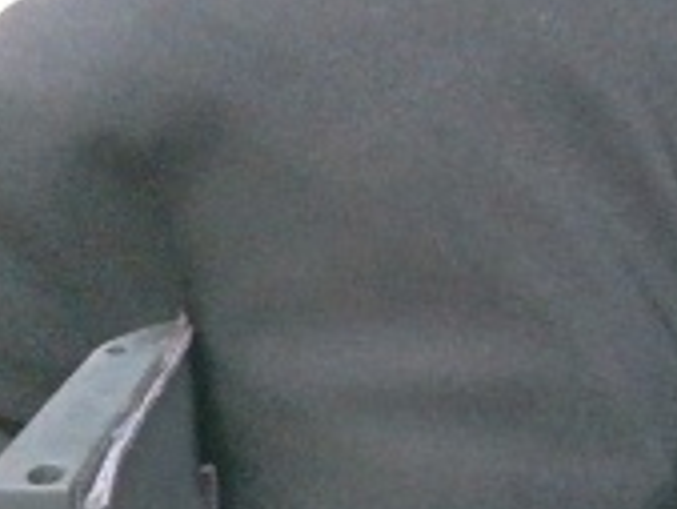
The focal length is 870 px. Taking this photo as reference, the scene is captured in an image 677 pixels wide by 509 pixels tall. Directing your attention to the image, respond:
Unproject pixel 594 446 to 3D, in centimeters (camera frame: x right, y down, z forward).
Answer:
(2.9, 2.2, 9.5)

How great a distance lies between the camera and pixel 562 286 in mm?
98

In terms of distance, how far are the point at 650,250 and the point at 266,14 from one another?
54mm

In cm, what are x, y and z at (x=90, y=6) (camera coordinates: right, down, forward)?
(-3.0, -3.0, 11.1)

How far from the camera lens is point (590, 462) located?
9.4cm

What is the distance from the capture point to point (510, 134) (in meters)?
0.103

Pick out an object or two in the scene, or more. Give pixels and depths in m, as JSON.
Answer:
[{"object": "cloth", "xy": [466, 150], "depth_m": 0.102}]

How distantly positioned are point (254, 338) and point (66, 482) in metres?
0.039

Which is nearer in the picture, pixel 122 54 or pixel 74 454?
pixel 74 454

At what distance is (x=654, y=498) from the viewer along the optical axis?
0.094 meters

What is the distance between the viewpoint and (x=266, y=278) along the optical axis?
4.14 inches

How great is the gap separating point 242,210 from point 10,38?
0.036m

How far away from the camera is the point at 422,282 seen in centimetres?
10.0

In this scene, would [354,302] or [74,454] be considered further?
[354,302]

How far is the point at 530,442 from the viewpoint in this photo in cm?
9.5

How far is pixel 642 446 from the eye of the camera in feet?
0.312
